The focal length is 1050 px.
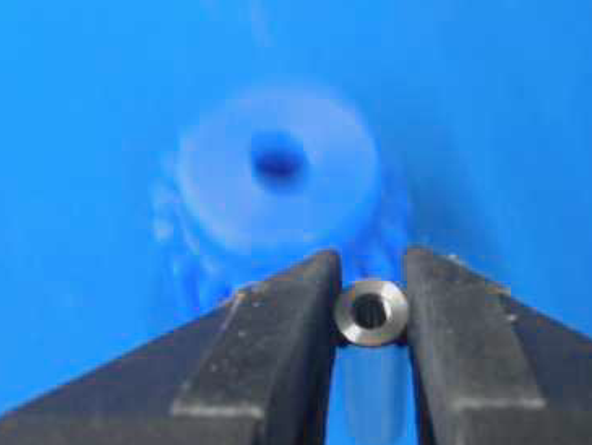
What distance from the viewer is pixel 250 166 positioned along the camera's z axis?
0.252 meters

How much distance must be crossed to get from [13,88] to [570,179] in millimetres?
164

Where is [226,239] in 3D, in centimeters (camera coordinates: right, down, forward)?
(-1.6, 0.4, 24.1)

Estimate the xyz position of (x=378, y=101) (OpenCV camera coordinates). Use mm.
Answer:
(25, -36, 314)

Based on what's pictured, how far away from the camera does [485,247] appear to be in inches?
11.36

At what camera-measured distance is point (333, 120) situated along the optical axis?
259 mm

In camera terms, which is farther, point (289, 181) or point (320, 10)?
point (320, 10)

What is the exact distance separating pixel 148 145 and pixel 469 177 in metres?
0.092

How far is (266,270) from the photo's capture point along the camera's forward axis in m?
0.245

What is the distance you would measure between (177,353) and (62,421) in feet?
0.065

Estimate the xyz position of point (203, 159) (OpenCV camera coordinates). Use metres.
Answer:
(-0.022, -0.015, 0.253)

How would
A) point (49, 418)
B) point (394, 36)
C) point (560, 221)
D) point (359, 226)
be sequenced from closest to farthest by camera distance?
point (49, 418), point (359, 226), point (560, 221), point (394, 36)

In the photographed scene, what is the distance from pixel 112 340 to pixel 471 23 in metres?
0.149

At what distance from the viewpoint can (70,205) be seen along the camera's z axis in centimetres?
29.5

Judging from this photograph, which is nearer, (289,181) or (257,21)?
(289,181)

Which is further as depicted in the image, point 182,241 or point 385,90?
point 385,90

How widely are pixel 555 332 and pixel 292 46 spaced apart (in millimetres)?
224

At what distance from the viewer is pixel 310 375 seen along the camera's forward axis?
0.386ft

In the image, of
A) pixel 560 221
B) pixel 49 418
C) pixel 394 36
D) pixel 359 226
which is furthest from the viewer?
pixel 394 36

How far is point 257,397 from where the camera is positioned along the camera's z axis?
0.096m

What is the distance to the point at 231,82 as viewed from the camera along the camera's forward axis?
1.044 feet

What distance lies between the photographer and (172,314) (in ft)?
0.913

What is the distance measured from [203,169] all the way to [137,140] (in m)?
0.062
